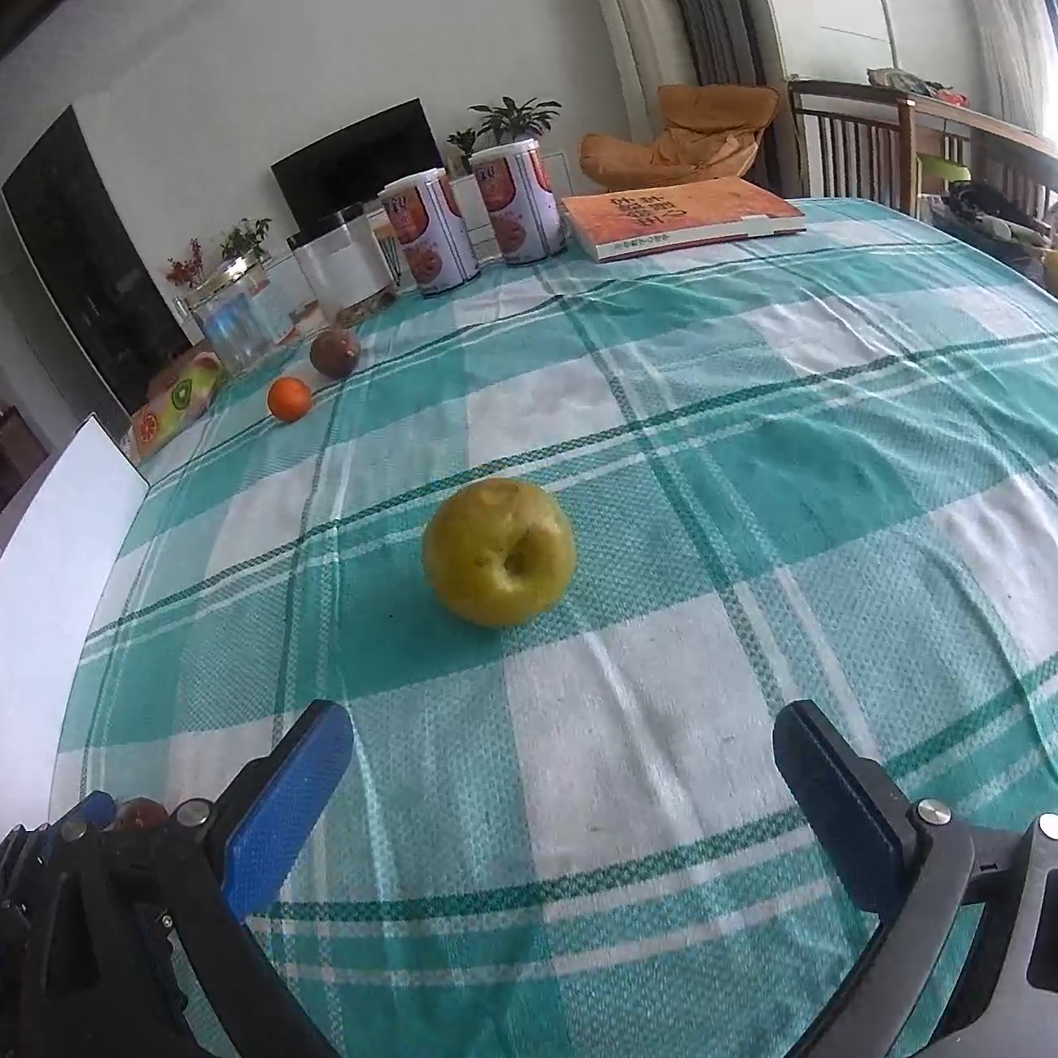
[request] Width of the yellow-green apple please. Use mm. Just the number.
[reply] 48
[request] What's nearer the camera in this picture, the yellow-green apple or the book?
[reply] yellow-green apple
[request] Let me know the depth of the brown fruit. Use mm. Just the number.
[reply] 326
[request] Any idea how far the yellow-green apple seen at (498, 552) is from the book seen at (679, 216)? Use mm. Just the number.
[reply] 384
